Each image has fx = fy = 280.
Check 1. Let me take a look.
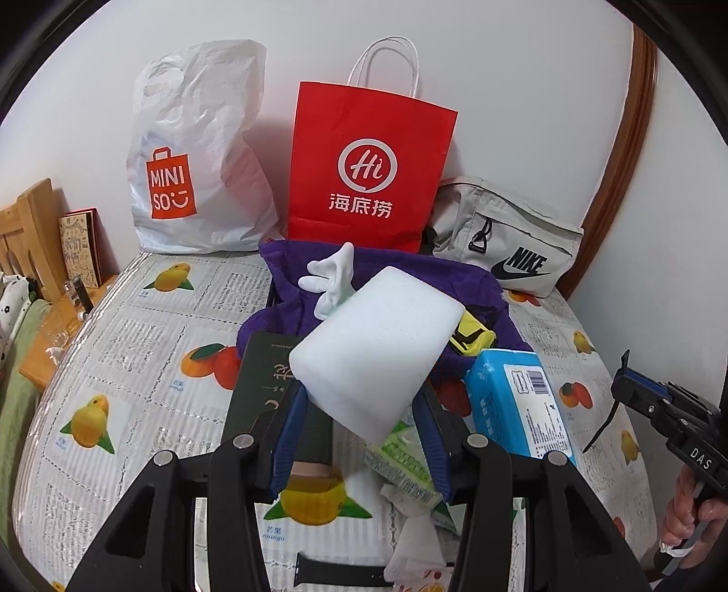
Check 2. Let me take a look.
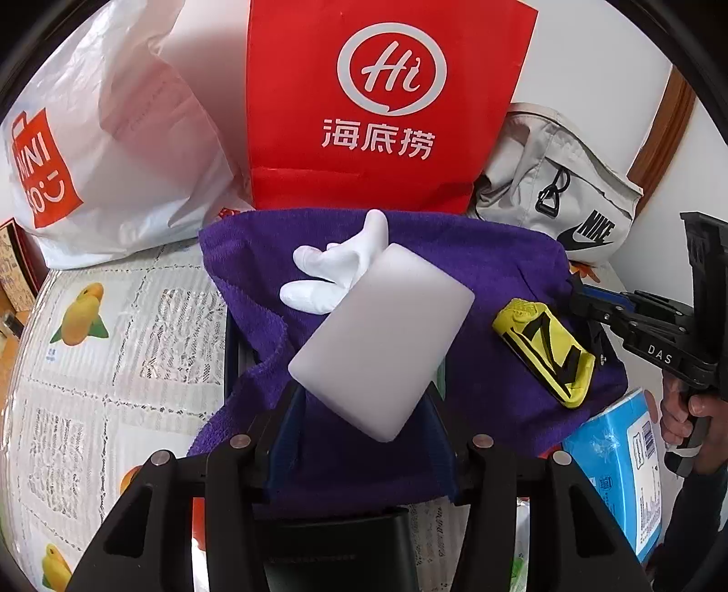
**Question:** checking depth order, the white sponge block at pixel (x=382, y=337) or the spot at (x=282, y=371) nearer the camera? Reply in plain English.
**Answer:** In this photo, of the white sponge block at pixel (x=382, y=337) and the spot at (x=282, y=371), the one closer to the camera is the white sponge block at pixel (x=382, y=337).

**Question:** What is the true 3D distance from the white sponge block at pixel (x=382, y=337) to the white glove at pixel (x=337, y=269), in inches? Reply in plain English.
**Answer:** As the crow flies, the white sponge block at pixel (x=382, y=337) to the white glove at pixel (x=337, y=269) is 2.6 inches.

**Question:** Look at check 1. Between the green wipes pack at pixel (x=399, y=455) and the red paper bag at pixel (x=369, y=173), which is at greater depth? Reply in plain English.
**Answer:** Comparing the red paper bag at pixel (x=369, y=173) and the green wipes pack at pixel (x=399, y=455), the more distant object is the red paper bag.

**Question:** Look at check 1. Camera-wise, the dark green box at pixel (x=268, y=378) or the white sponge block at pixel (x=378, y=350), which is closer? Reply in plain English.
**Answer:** Of the dark green box at pixel (x=268, y=378) and the white sponge block at pixel (x=378, y=350), nearest the camera position is the white sponge block.

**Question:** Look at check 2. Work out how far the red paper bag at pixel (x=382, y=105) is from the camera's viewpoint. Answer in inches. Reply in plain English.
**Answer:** The red paper bag at pixel (x=382, y=105) appears at a camera distance of 7.0 inches.

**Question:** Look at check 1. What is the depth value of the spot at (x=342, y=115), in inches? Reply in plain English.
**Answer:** The camera is separated from the spot at (x=342, y=115) by 12.4 inches.

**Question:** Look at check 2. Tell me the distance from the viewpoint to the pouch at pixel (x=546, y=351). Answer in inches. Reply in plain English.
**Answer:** Looking through the camera, the pouch at pixel (x=546, y=351) is about 7.5 inches away.

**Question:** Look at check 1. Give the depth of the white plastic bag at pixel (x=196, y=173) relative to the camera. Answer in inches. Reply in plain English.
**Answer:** Measured from the camera, the white plastic bag at pixel (x=196, y=173) is 10.9 inches away.

